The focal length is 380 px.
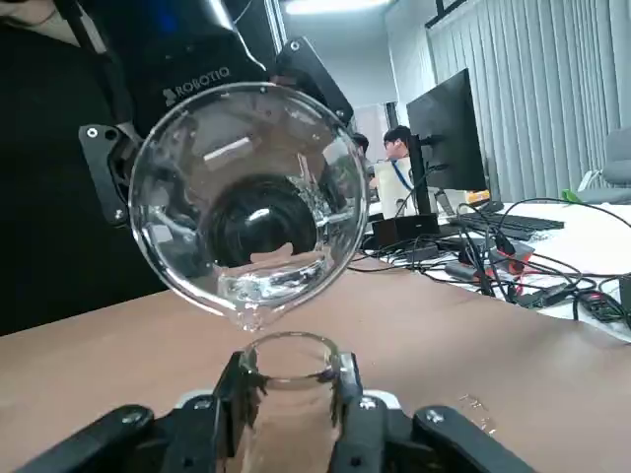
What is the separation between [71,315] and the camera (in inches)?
48.35

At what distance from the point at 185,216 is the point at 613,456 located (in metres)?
0.372

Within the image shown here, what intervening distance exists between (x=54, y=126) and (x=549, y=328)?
53.42 inches

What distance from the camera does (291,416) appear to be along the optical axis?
0.121m

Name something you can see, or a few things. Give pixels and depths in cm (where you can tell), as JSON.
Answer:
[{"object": "straight-sided clear glass beaker", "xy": [248, 197]}, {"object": "black monitor", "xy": [449, 129], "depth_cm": 112.6}]

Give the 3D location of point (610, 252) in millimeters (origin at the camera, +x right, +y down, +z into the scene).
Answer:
(549, 27, 708)

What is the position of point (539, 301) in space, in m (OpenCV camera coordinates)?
(0.352, 0.100, 0.599)

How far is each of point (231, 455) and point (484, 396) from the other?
0.375 meters

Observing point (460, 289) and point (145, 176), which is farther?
point (460, 289)

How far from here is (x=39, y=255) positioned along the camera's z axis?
118.2cm

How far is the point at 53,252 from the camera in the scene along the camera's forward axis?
1.193 m

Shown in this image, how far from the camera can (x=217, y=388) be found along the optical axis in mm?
123

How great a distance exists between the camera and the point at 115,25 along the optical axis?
0.197 metres

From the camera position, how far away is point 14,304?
1178mm

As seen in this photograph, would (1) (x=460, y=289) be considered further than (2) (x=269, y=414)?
Yes

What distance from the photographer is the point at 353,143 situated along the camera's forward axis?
177 millimetres

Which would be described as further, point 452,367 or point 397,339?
point 397,339
